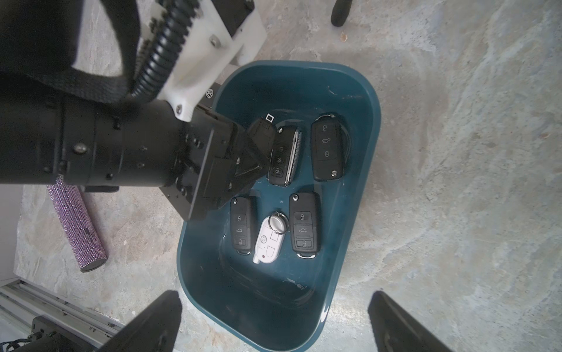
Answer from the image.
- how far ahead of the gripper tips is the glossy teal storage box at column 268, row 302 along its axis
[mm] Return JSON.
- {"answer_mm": 90}
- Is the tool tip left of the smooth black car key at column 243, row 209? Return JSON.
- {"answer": false}
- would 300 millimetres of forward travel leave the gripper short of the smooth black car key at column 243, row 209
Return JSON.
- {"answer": false}
